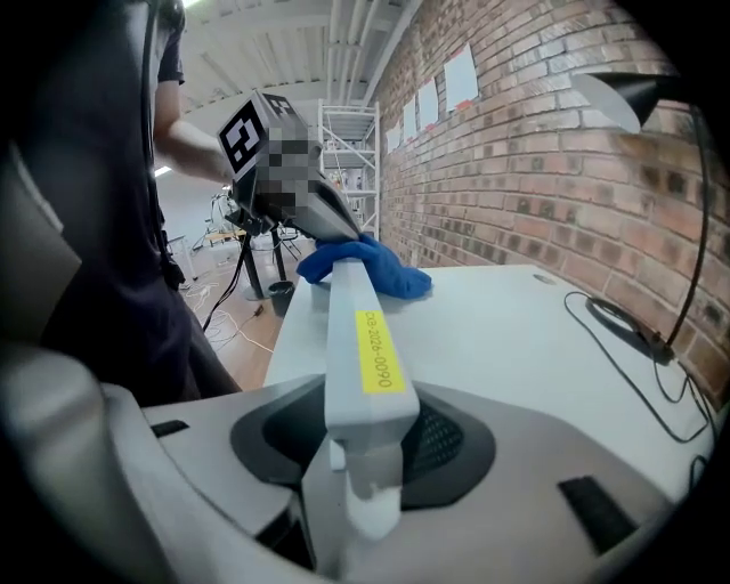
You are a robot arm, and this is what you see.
distance from camera to the surface at (322, 252): 198 mm.
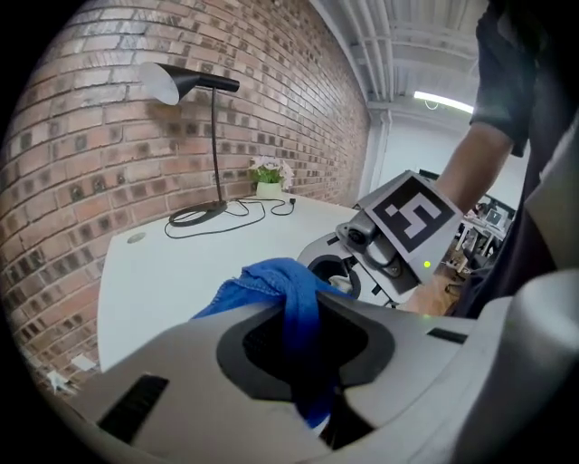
distance from camera to the surface at (223, 124): 415 mm.
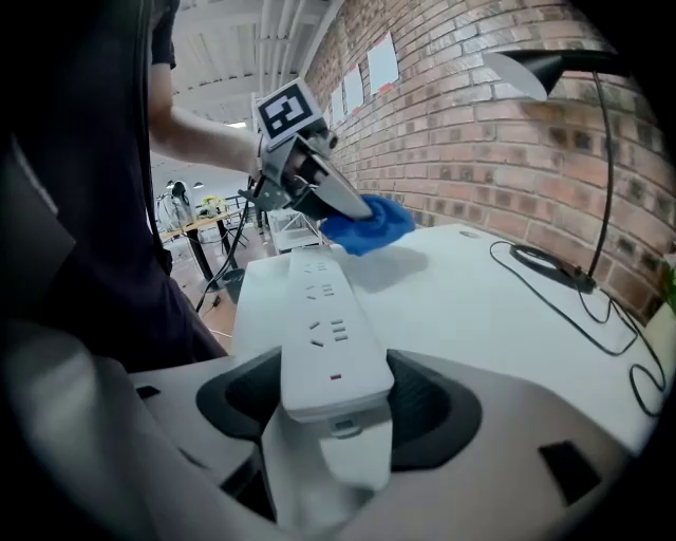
distance from camera to the strip at (322, 318): 115 mm.
